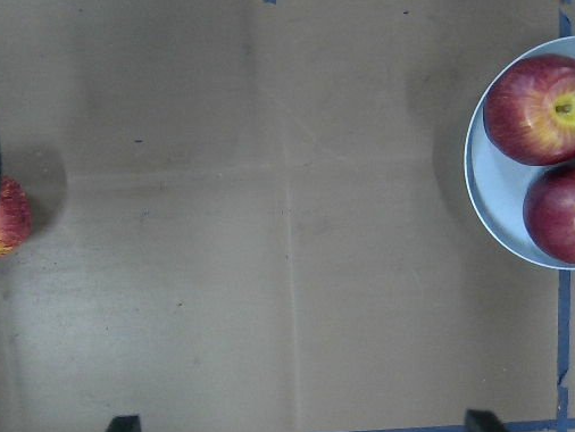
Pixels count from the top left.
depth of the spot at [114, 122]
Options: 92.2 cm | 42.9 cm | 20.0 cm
42.9 cm
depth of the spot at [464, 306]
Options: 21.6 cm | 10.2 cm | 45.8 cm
45.8 cm
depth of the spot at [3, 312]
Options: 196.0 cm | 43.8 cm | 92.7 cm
43.8 cm
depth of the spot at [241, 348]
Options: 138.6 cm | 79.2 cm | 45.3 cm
45.3 cm
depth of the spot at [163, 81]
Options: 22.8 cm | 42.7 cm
42.7 cm
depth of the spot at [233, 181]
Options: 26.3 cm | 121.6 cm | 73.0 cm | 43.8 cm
43.8 cm
